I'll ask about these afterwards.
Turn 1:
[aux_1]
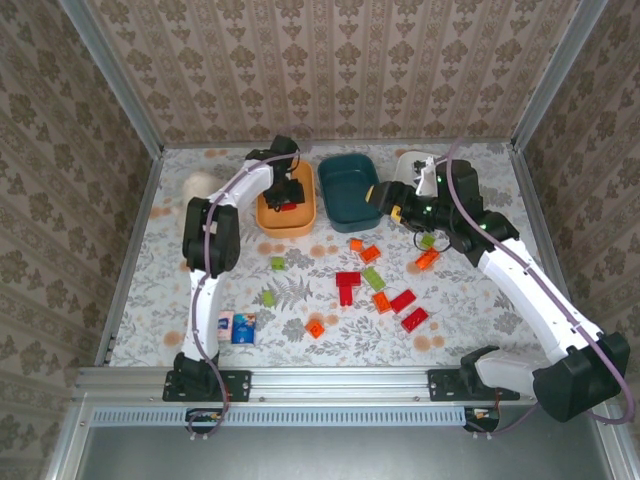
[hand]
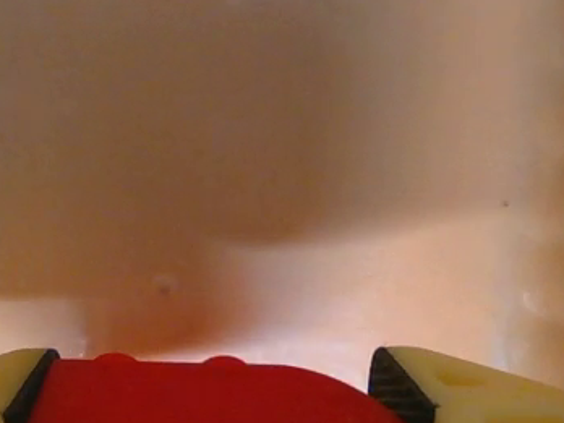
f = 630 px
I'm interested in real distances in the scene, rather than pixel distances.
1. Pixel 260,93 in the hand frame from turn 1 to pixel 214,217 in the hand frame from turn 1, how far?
about 2.3 cm
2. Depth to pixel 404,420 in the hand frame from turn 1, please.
about 8.2 cm
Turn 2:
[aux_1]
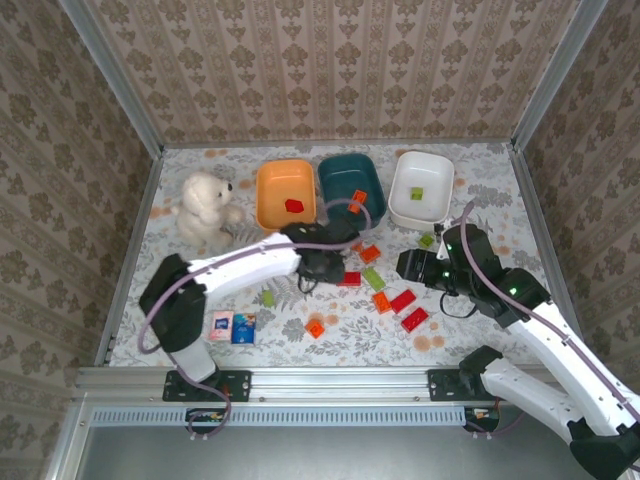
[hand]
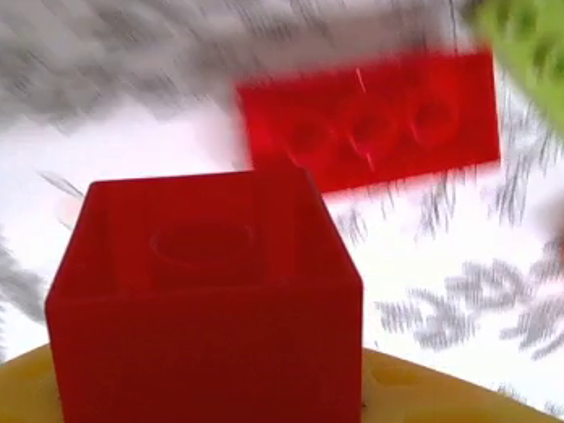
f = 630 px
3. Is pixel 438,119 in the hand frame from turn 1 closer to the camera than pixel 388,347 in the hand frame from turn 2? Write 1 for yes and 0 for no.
1
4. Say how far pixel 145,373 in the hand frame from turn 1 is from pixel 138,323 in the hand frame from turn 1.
about 3.1 cm
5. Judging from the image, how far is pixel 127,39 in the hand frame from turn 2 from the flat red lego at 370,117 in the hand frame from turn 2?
about 6.6 cm
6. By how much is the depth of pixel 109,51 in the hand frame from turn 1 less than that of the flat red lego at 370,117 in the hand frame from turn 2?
6.0 cm
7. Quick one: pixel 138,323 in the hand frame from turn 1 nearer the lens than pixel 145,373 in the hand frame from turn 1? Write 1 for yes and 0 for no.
0
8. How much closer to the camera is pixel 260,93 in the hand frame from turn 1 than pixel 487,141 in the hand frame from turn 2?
6.1 cm
